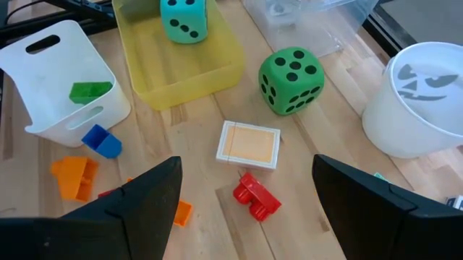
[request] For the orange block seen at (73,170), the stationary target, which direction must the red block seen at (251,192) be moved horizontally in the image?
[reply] Left
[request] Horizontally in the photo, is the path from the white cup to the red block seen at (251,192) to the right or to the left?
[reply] Left
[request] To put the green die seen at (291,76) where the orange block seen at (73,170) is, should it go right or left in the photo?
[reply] Left
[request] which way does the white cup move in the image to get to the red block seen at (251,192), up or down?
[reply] Down
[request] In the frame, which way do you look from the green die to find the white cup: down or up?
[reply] Down
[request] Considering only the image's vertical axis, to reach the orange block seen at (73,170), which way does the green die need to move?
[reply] Down
